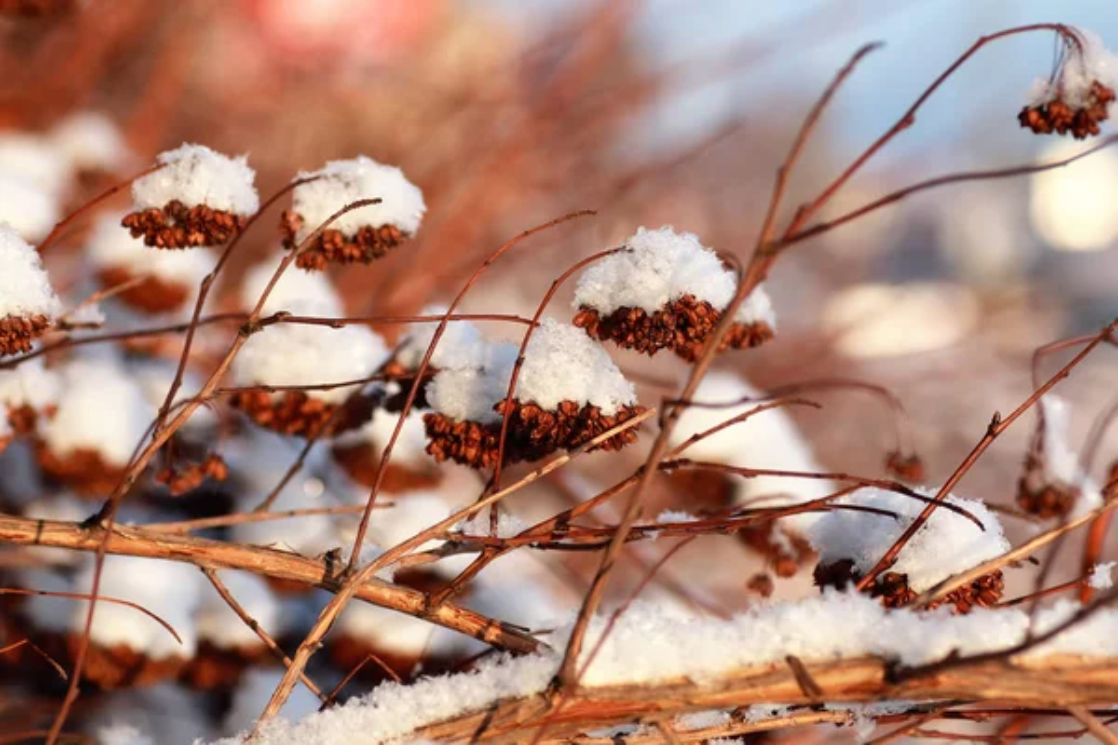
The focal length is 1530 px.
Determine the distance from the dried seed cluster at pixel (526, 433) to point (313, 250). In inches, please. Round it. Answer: 3 inches.
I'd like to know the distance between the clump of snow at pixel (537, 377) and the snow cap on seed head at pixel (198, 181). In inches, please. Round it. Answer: 4 inches.
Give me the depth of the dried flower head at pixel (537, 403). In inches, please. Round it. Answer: 14 inches.
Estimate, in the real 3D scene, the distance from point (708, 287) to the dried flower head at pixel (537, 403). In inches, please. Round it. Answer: 2 inches.
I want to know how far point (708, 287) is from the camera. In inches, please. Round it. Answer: 14 inches.
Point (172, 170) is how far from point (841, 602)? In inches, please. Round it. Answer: 8 inches.
